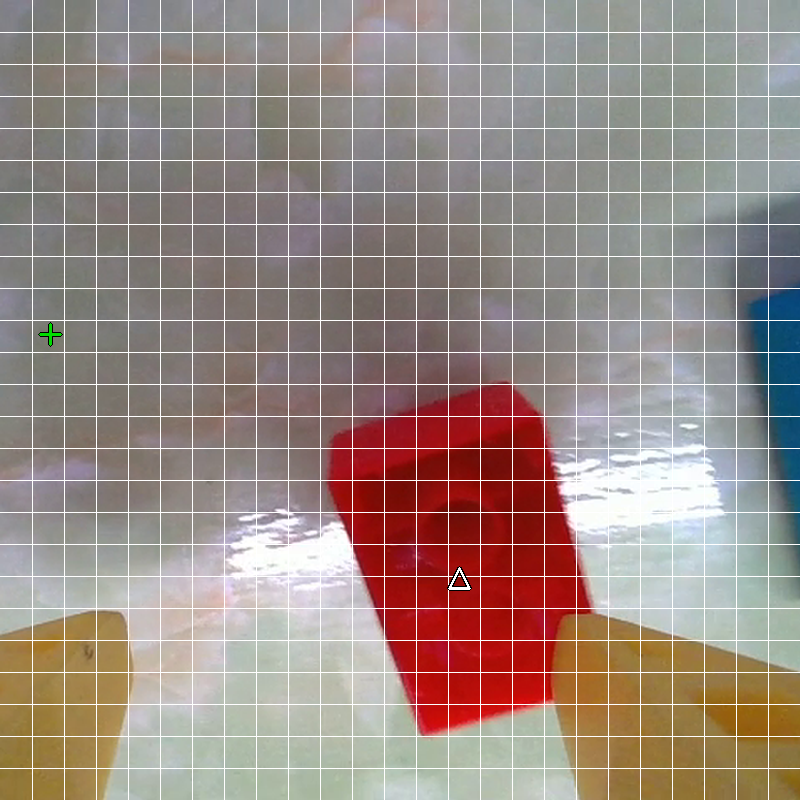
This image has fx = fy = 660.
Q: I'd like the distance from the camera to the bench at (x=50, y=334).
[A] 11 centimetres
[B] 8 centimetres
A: A
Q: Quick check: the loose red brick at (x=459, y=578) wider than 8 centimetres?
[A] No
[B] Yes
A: A
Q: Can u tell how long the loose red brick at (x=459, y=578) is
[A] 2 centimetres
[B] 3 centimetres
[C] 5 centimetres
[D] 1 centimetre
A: C
